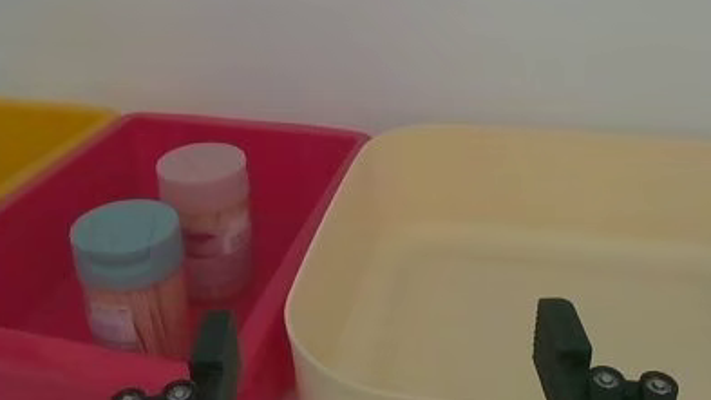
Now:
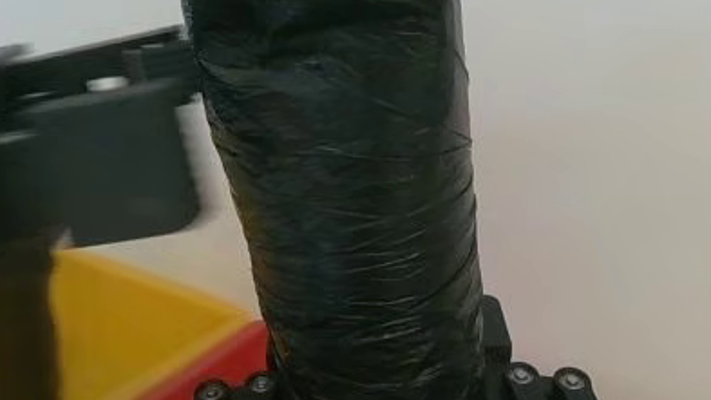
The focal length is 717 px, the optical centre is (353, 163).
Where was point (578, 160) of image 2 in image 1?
out of view
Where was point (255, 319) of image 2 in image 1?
[124, 113]
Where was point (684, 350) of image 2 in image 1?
[458, 75]
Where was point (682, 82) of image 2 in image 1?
out of view
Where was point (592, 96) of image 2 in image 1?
out of view
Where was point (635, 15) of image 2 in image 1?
out of view
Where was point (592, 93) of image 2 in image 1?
out of view
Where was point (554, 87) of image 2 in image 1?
out of view
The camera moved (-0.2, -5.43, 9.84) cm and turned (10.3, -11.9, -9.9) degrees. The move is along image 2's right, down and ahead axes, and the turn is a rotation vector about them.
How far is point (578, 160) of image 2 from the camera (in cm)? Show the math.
Match in image 1: out of view, so can't triangulate
Estimated depth ≈ 40.5 cm
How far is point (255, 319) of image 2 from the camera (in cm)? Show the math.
Match in image 1: (124, 113)
Lens distortion: small
With the camera's turn undone = (124, 113) rotated by (-10.3, 11.9, 9.9) degrees = (280, 217)
Disparity in y = 217 − 319 = -102 px
Pixels from centre = 217 − 163 = 54 px
Depth = (focal length × move down − pixels from centre × move ahead) / disparity = (717 × (-5.43) − 54 × 9.84) / (-102) = (-3893.31 − 531.36) / (-102) = -4424.67 / (-102) = 43.4 cm
